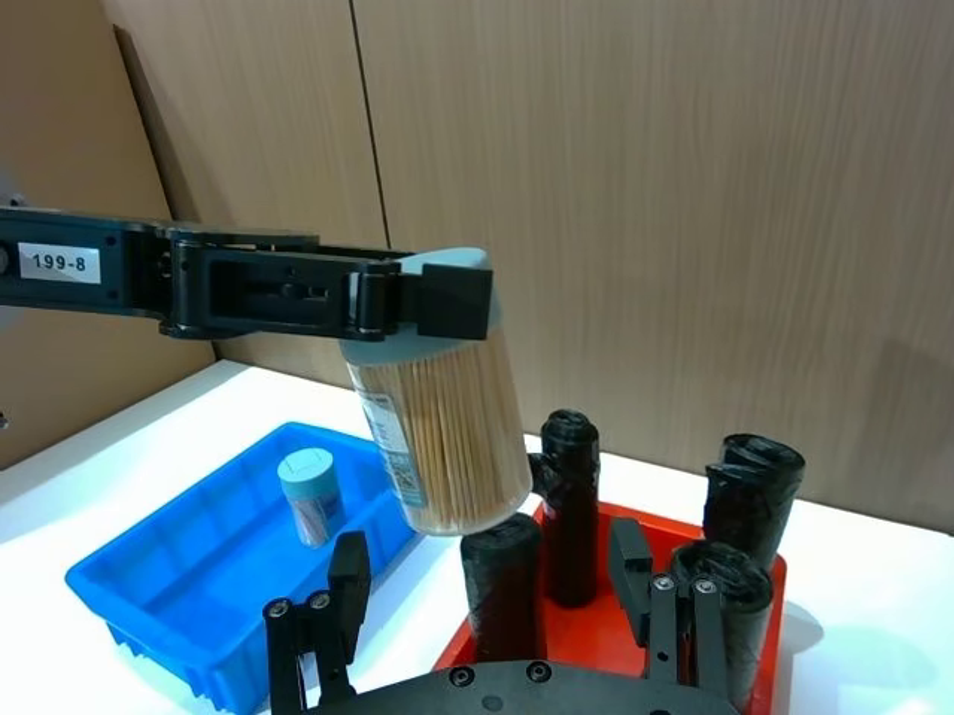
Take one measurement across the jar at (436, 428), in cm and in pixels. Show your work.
Physical span: about 4.4 cm
Opposite edges: (379, 445), (517, 406)
Span in the image = sqrt((517 - 379)^2 + (445 - 406)^2) = 143 px
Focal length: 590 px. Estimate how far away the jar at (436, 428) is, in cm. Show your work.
Distance = focal length * physical span / span in the image = 590 * 4.4 / 143 = 18.2 cm
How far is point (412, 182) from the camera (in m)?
0.631
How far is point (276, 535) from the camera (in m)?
0.568
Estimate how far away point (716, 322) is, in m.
0.527
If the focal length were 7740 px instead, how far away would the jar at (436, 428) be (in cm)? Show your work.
Distance = focal length * physical span / span in the image = 7740 * 4.4 / 143 = 238.2 cm
